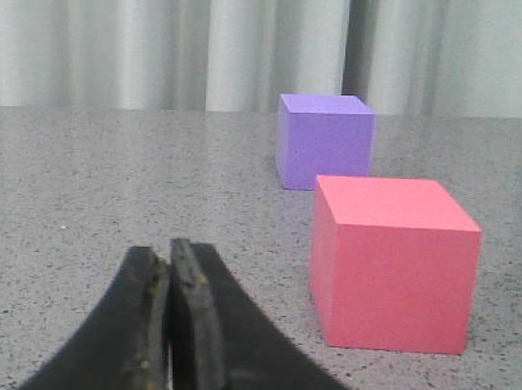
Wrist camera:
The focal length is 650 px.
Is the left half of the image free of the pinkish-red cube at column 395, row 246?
yes
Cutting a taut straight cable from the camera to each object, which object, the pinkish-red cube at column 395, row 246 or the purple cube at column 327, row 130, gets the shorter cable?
the pinkish-red cube
